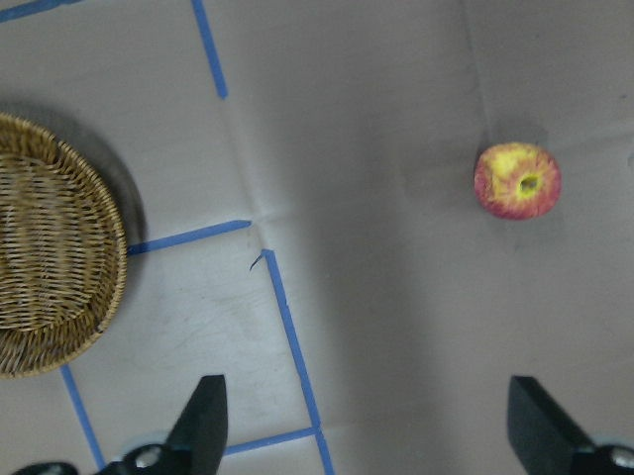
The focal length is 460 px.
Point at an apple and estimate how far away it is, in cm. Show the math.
Position in the image: (517, 180)
Edge pixels: (517, 142), (517, 219)
Size in pixels = 219 - 142 = 77 px
Physical size ≈ 6.6 cm
Depth = focal length × physical size / size in pixels = 460 × 6.6 / 77 = 39.4 cm
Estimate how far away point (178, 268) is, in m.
0.46
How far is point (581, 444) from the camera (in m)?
0.10
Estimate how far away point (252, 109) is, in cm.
43.2
